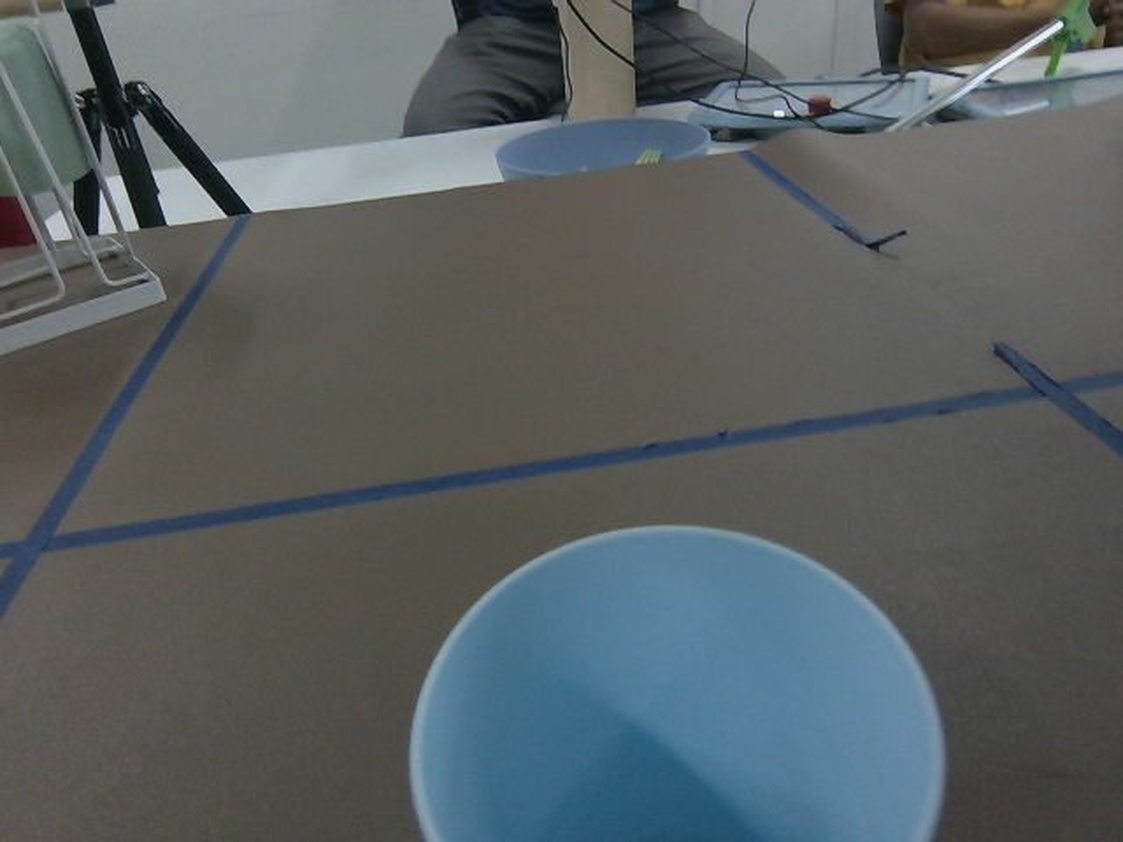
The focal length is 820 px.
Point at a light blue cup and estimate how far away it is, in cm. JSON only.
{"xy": [657, 683], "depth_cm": 17.4}
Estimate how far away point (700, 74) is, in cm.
138.4
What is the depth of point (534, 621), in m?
0.16
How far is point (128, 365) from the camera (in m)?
0.43
